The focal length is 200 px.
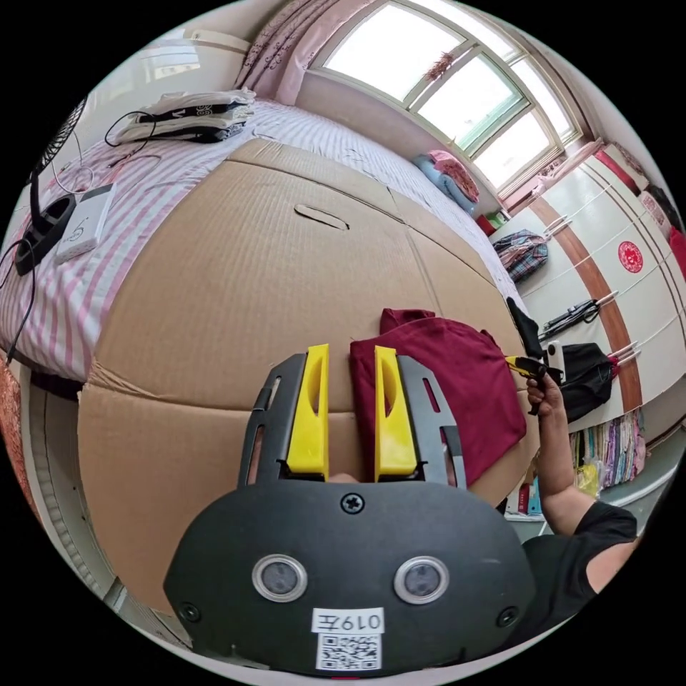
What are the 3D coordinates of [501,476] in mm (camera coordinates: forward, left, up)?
(428, -476, -391)

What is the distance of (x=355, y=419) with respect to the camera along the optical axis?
0.972ft

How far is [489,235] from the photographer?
277.8 centimetres

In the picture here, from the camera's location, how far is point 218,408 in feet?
0.700

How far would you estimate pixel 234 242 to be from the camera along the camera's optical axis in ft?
1.021

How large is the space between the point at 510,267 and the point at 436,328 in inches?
124.70

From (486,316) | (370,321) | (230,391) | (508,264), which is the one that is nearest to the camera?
(230,391)

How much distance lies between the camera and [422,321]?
1.413 ft

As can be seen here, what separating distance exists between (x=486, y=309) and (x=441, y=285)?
37.5cm

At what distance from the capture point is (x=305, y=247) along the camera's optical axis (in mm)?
387

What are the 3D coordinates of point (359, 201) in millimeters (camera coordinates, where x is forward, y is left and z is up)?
(599, -47, 517)

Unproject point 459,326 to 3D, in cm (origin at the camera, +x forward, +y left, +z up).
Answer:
(53.2, -33.3, 6.6)

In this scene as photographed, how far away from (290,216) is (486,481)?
0.840 m

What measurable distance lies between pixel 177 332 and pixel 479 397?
63.7 cm

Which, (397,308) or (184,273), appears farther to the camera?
(397,308)

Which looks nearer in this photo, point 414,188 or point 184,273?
point 184,273

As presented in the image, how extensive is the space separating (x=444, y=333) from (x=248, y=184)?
65.0 centimetres

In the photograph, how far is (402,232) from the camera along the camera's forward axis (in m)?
0.647

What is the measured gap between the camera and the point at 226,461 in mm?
193

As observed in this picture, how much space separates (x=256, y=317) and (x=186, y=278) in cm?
13.9

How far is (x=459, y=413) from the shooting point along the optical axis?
1.254ft

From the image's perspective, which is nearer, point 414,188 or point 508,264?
point 414,188

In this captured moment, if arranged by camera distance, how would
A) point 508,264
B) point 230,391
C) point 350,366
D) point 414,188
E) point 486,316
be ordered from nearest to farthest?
1. point 230,391
2. point 350,366
3. point 486,316
4. point 414,188
5. point 508,264
